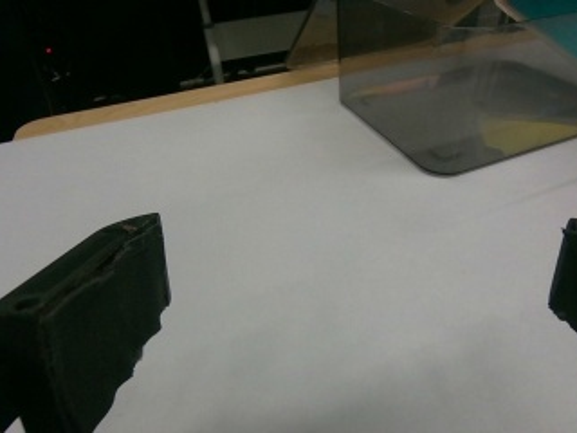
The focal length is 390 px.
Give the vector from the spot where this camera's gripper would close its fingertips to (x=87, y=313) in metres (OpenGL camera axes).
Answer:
(-0.052, -0.008, 0.047)

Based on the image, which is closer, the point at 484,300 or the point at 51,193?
the point at 484,300

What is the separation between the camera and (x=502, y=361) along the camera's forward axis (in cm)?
16.2

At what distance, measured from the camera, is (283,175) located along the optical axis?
0.287 m

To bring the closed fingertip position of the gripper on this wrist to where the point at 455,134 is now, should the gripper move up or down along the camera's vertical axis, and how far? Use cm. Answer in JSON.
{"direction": "up", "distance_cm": 6.1}

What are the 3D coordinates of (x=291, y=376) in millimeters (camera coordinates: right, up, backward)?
(1, -69, -169)

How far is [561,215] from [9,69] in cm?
132.6

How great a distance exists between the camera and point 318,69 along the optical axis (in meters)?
0.452

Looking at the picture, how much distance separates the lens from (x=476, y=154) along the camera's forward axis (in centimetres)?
26.1

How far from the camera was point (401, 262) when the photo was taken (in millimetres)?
211

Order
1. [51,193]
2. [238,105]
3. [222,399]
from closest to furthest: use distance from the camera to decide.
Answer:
[222,399] < [51,193] < [238,105]

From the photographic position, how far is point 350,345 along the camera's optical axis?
0.177 m

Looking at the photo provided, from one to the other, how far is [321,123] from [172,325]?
219 millimetres

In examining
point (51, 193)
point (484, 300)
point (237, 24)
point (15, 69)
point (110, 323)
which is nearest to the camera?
point (110, 323)

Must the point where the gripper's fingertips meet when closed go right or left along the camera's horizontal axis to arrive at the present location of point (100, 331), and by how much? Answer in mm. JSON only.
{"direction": "left", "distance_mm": 51}

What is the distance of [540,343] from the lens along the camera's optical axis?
0.166 m

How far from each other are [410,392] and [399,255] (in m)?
0.079

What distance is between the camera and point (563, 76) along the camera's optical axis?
246mm

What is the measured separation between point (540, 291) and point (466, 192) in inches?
3.39

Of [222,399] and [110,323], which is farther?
[222,399]

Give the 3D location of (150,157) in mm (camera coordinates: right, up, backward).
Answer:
(-110, 47, -324)

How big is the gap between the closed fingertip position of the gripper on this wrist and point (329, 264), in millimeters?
106

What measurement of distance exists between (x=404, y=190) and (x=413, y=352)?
0.400 feet

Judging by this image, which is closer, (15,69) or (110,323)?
(110,323)

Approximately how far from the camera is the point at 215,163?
309 millimetres

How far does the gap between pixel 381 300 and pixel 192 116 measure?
26.6cm

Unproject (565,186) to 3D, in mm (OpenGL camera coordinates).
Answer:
(187, 20, -248)
